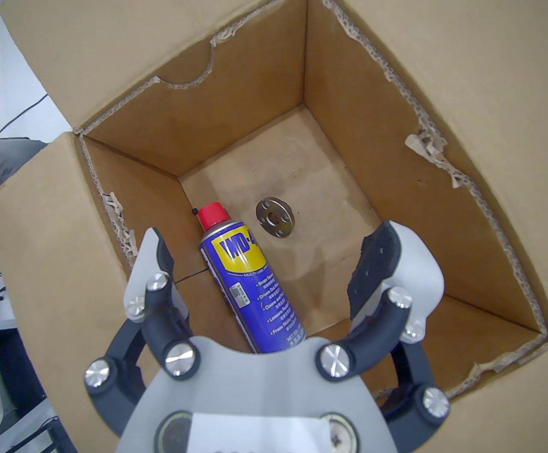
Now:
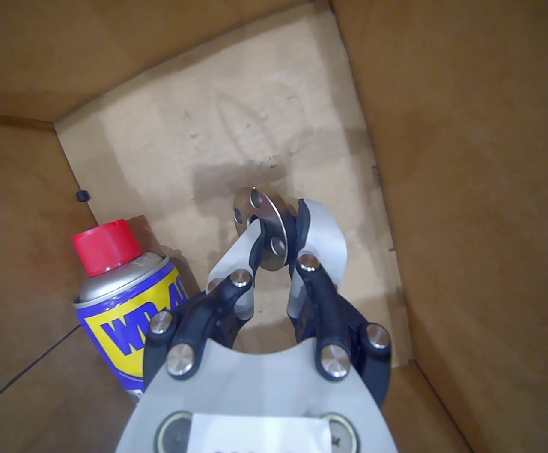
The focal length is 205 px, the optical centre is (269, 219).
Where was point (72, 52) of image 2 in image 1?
[208, 139]
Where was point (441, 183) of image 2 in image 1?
[363, 155]
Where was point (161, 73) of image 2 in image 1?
[236, 146]
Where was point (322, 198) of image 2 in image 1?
[323, 187]
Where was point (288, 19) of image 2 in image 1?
[289, 115]
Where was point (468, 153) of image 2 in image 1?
[361, 139]
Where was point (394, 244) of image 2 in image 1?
[369, 203]
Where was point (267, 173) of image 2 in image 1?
[292, 180]
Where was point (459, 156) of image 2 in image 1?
[361, 142]
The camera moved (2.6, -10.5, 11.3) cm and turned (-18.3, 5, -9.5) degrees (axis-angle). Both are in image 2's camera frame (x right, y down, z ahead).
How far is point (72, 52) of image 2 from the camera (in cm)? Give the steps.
Same point in image 1: (208, 139)
Lens distortion: too large to triangulate
Depth by eye ≈ 9.2 cm
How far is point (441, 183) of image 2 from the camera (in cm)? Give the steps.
Same point in image 1: (363, 155)
Lens distortion: too large to triangulate
Depth by eye ≈ 8.3 cm
